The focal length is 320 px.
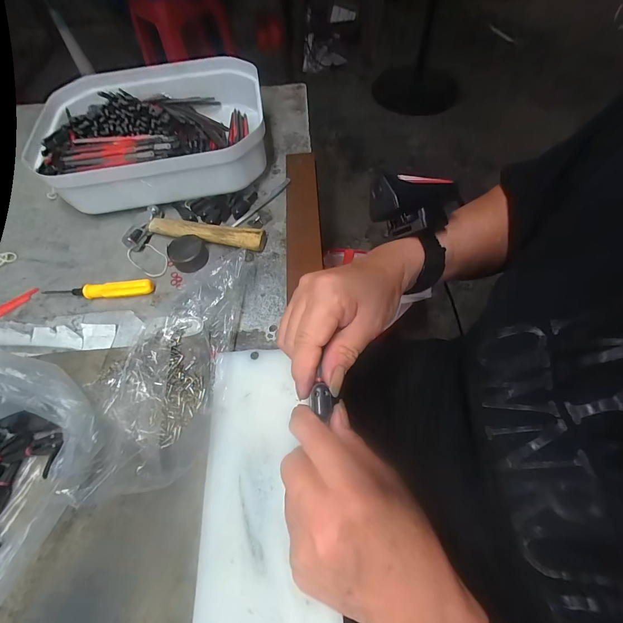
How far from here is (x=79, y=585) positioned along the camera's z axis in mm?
225

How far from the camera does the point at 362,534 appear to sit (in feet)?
0.491

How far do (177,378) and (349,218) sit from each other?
1175mm

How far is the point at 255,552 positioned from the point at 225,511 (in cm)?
3.4

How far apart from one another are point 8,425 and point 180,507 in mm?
165

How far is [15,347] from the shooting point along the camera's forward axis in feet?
1.058

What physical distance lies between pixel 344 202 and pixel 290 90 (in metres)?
0.987

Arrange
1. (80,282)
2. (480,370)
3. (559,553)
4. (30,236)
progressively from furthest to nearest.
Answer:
(30,236)
(80,282)
(480,370)
(559,553)

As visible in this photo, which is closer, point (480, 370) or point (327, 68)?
point (480, 370)

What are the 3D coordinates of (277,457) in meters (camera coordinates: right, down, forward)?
(-0.026, 0.112, 0.250)

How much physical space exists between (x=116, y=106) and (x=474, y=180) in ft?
5.121

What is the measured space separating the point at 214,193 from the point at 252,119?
0.179m

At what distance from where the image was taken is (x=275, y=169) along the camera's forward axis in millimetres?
438

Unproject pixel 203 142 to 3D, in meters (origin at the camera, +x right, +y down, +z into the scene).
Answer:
(-0.145, -0.228, 0.437)

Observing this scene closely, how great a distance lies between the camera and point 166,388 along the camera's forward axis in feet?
0.922

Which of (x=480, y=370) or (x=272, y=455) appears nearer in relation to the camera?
(x=480, y=370)

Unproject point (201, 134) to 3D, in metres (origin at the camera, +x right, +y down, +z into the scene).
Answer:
(-0.146, -0.236, 0.433)

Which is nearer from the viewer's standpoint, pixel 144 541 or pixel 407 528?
pixel 407 528

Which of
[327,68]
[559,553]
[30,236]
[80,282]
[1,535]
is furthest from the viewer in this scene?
[327,68]

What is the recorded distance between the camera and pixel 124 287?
1.101 ft

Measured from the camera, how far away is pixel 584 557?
0.145 m

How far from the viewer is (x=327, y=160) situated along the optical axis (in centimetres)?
150.0

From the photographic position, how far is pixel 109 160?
0.372 meters
